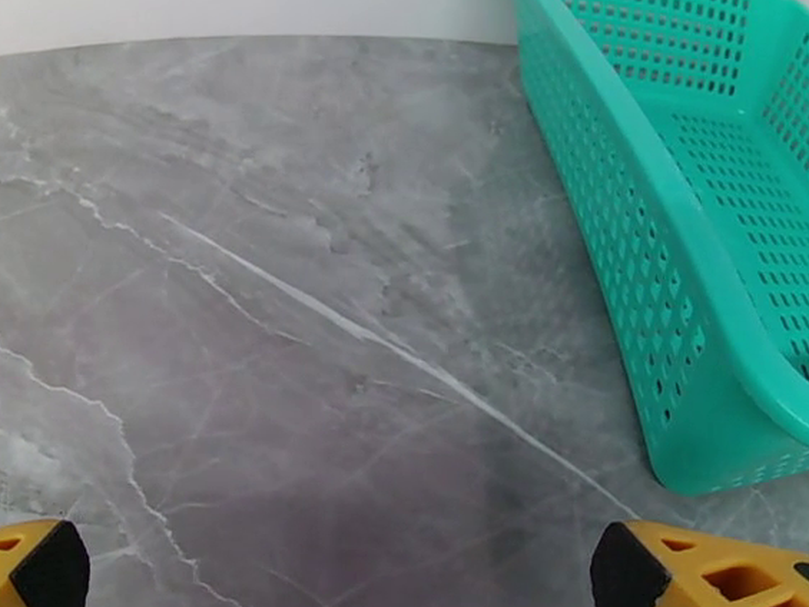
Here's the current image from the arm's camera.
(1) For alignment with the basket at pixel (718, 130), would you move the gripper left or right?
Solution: right
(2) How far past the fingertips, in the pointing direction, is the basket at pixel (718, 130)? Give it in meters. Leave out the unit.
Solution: 0.296
